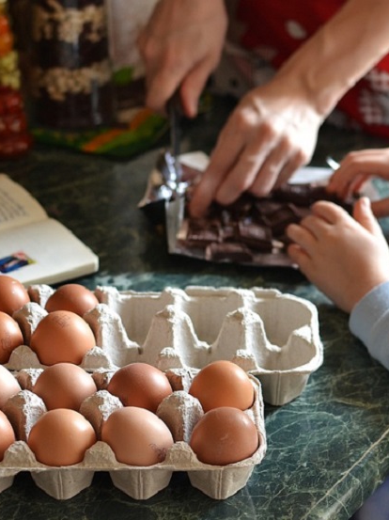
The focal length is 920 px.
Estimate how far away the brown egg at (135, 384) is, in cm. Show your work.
Edge pixels: (113, 373), (157, 409)
Actual size ~ 5.6 cm
Apparent size = sqrt((157 - 113)**2 + (409 - 373)**2) = 57 px
Distance = focal length * actual size / apparent size = 920 * 5.6 / 57 = 90.4 cm
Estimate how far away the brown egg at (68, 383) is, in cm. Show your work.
Edge pixels: (32, 388), (97, 388)
Actual size ~ 6.4 cm
Apparent size = 97 - 32 = 65 px
Distance = focal length * actual size / apparent size = 920 * 6.4 / 65 = 90.6 cm
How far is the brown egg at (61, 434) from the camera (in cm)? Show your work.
Edge pixels: (28, 438), (96, 438)
Actual size ~ 6.3 cm
Apparent size = 96 - 28 = 68 px
Distance = focal length * actual size / apparent size = 920 * 6.3 / 68 = 85.2 cm
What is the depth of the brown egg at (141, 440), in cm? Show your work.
Edge pixels: (101, 437), (172, 437)
Actual size ~ 6.5 cm
Apparent size = 172 - 101 = 71 px
Distance = focal length * actual size / apparent size = 920 * 6.5 / 71 = 84.2 cm
